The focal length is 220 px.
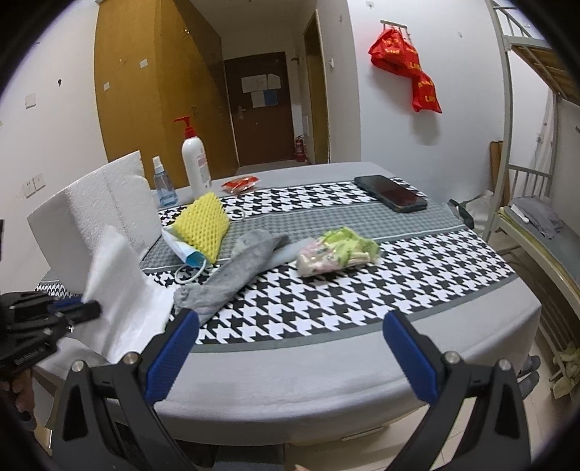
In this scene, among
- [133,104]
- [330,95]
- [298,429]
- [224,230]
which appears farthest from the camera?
[330,95]

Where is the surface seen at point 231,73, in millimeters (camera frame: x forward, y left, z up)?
(2827, 998, 2958)

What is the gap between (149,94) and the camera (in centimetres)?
100.2

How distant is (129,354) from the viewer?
6.2cm

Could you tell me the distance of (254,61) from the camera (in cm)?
274.1

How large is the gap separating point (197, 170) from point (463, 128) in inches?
74.16

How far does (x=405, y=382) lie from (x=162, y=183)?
578mm

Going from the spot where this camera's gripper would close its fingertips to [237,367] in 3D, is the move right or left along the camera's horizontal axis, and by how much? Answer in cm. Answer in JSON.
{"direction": "left", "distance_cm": 4.4}

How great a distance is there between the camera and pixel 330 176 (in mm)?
513

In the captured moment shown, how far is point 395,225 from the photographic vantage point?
30.8 cm

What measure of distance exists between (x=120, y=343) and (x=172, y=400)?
9.7cm

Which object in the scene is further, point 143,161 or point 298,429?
point 143,161

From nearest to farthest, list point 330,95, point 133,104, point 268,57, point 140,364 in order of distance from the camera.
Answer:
point 140,364 → point 133,104 → point 330,95 → point 268,57

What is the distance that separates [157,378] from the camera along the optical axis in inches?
2.42

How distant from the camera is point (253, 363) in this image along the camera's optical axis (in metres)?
0.16

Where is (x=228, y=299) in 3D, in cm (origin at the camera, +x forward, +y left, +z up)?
(21.3, 6.2, -5.3)

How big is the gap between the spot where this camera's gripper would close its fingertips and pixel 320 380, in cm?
6.9

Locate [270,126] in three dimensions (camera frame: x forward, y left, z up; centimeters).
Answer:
(346.8, 34.6, 208.8)

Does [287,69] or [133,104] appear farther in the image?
[287,69]

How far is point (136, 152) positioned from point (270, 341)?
351mm

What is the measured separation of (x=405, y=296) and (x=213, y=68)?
3437 mm

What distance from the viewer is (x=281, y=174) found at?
55.7 cm

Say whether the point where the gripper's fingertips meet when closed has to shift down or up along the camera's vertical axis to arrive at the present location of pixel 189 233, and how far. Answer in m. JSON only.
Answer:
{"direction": "up", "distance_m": 0.053}

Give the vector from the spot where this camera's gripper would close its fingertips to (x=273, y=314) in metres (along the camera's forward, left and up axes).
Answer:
(0.073, 0.017, -0.027)

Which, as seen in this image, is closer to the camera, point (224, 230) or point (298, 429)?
point (298, 429)

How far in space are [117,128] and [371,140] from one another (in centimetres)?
181.6

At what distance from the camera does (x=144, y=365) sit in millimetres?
60
